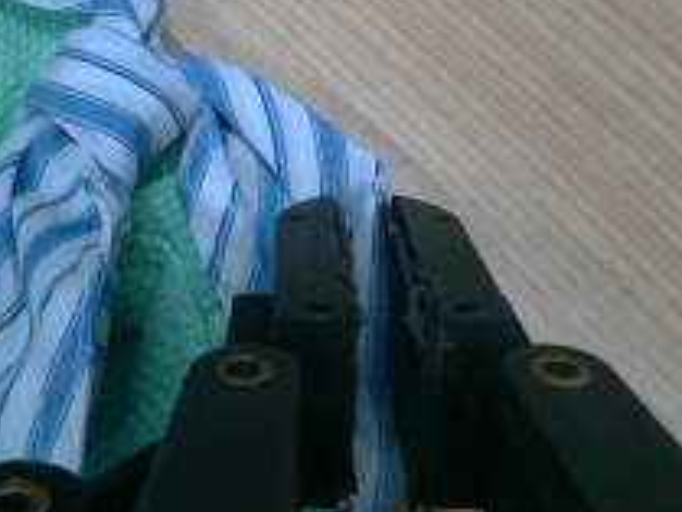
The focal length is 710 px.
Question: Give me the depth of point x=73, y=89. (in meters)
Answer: Roughly 0.088 m from the viewpoint.

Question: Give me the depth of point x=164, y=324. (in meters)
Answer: Roughly 0.091 m from the viewpoint.

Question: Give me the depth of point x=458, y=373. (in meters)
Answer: Roughly 0.074 m from the viewpoint.

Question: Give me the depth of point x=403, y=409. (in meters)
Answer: Roughly 0.083 m from the viewpoint.

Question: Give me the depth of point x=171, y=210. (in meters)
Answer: Roughly 0.092 m from the viewpoint.

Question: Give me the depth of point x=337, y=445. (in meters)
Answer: Roughly 0.076 m from the viewpoint.

